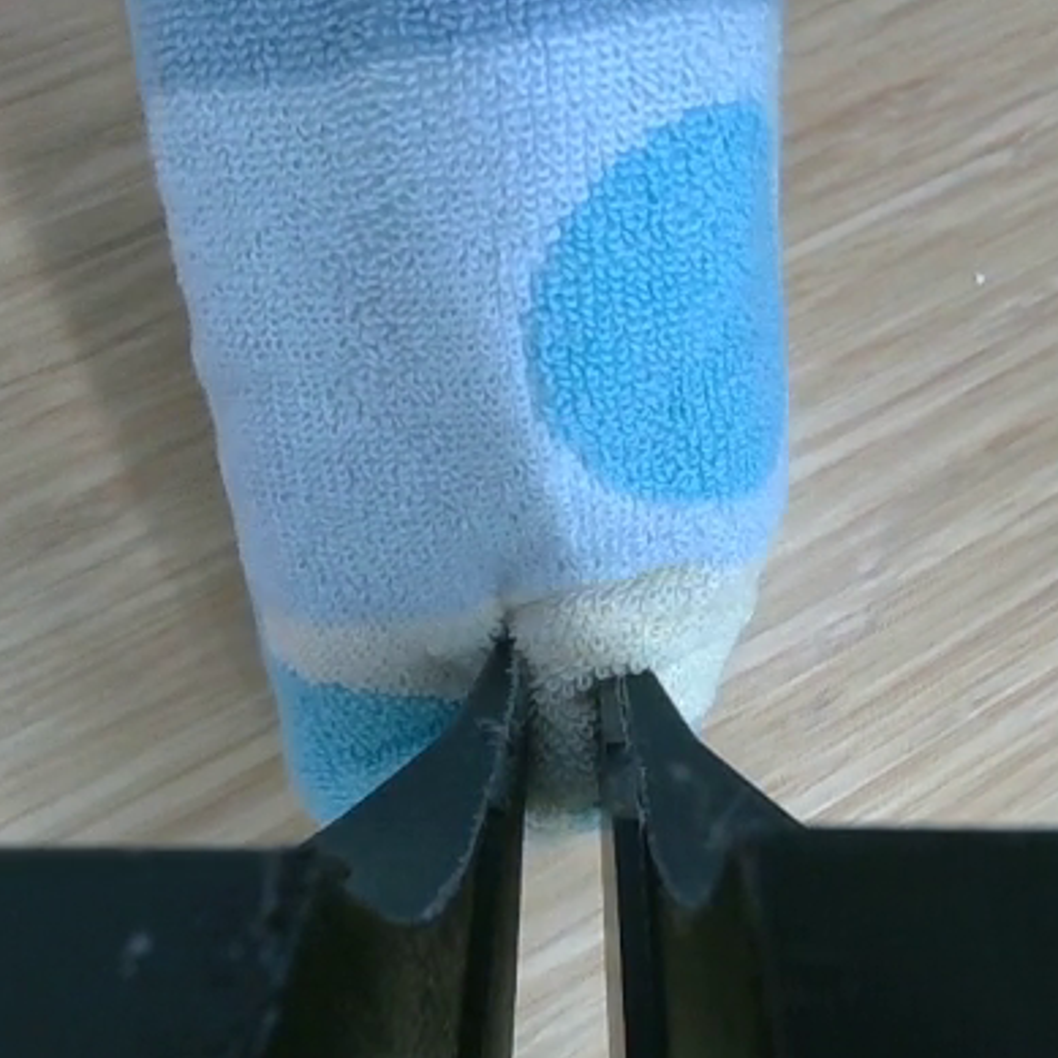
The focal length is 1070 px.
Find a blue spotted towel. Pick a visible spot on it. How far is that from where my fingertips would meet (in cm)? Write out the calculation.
Where the fingertips would meet: at (571, 673), depth: about 14.9 cm
Blue spotted towel: at (463, 121), depth: about 10.3 cm
Ahead = object depth - fingertip depth = 10.3 - 14.9 = -4.6 cm
Right of the fingertips: about -0.9 cm
Down from the fingertips: about -5.9 cm
Distance = sqrt(ahead^2 + right^2 + down^2) = sqrt((-4.6)^2 + (-0.9)^2 + (-5.9)^2) = 7.5 cm
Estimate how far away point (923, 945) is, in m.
0.03
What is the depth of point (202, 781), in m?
0.17
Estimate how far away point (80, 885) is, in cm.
3.2
